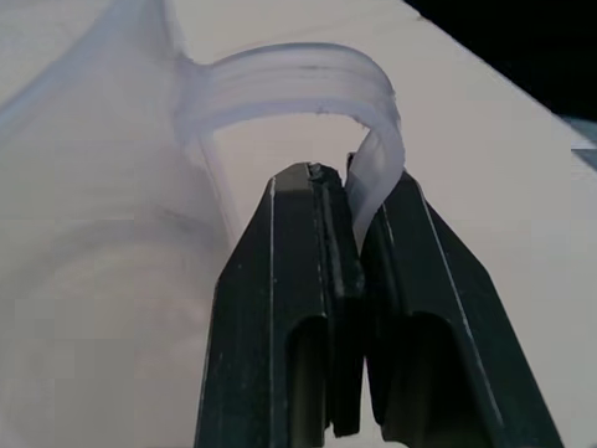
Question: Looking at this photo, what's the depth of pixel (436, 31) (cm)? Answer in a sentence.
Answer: That's 33.5 centimetres.

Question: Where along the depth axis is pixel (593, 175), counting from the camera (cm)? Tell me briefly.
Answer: 22.4 centimetres, roughly.

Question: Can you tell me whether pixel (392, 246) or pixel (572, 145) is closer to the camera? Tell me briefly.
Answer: Closer: pixel (392, 246)

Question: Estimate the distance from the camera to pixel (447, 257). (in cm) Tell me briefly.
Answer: Estimated at 6.4 centimetres.

